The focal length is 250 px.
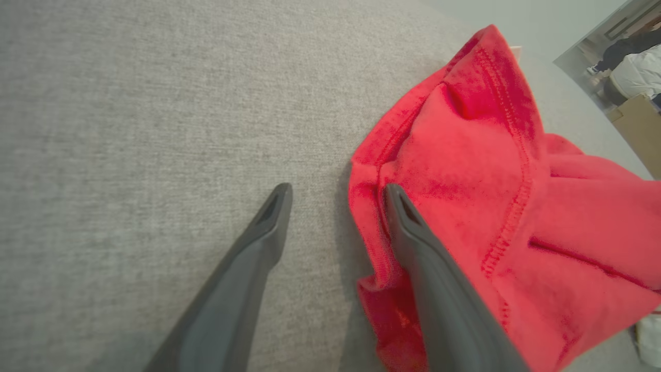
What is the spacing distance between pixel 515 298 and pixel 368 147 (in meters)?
0.09

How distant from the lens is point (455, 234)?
0.348 feet

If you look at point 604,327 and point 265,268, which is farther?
point 604,327

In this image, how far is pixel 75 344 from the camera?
2.47 inches

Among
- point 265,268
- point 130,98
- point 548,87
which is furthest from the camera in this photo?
point 548,87

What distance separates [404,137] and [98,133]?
12.9cm

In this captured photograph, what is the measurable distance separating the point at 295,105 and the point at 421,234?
85 millimetres

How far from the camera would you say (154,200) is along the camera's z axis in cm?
8.4

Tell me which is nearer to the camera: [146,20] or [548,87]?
[146,20]

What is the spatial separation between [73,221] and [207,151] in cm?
4.6

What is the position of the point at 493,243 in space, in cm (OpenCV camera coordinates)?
(6.8, 2.7, 10.6)

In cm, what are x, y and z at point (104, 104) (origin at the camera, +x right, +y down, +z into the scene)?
(-8.5, -2.8, 9.2)

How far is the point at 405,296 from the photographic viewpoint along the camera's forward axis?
91 millimetres

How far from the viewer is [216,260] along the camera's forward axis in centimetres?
8.4

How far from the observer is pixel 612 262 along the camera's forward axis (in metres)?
0.12

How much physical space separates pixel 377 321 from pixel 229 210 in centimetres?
6.7

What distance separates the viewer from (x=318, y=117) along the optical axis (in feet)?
0.42

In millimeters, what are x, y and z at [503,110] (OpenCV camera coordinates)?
(102, -41, 147)

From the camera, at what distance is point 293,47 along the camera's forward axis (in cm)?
14.7

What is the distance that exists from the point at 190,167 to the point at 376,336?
3.68 inches

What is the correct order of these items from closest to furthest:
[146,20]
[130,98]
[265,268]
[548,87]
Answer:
1. [265,268]
2. [130,98]
3. [146,20]
4. [548,87]

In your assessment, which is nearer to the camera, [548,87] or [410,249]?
[410,249]

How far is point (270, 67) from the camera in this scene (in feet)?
0.43
